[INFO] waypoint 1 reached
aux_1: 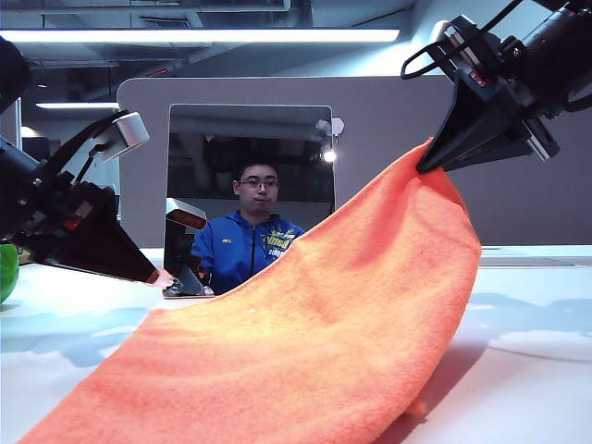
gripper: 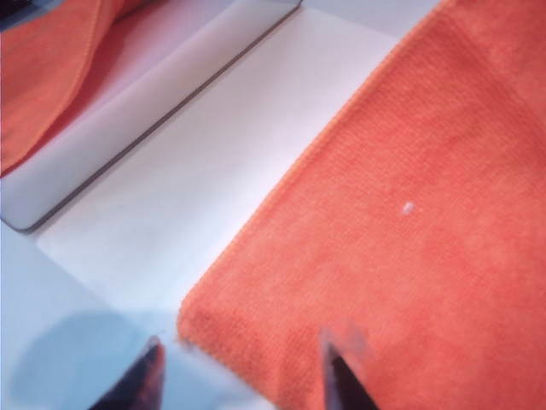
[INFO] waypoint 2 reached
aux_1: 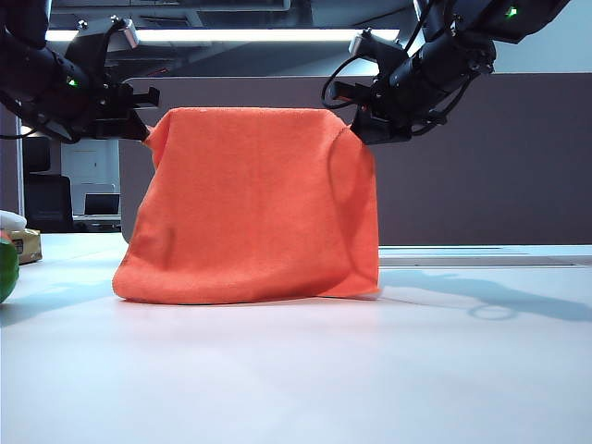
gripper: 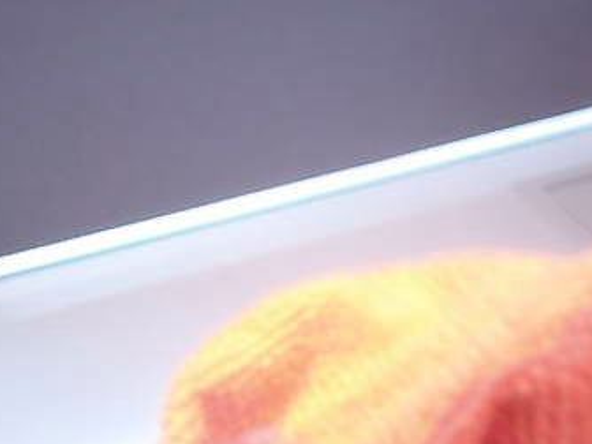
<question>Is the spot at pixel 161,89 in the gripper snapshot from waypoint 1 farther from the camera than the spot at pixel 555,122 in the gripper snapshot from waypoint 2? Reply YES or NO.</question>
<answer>NO</answer>
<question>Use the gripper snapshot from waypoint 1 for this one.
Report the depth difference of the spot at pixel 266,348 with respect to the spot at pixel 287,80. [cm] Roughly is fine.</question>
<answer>roughly -7 centimetres</answer>
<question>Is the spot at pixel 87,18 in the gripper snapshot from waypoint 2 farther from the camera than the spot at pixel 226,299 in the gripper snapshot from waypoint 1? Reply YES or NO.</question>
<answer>YES</answer>
